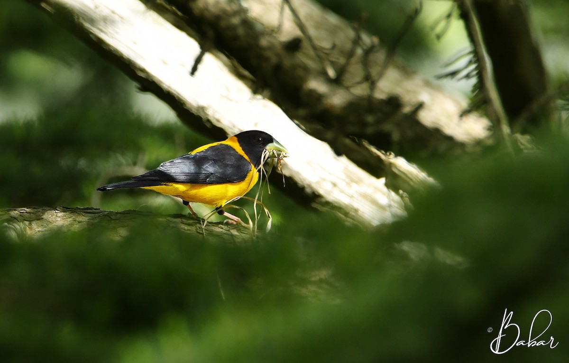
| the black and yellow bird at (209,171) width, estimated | 8.7 cm |
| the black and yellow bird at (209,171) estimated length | 21.0 cm |
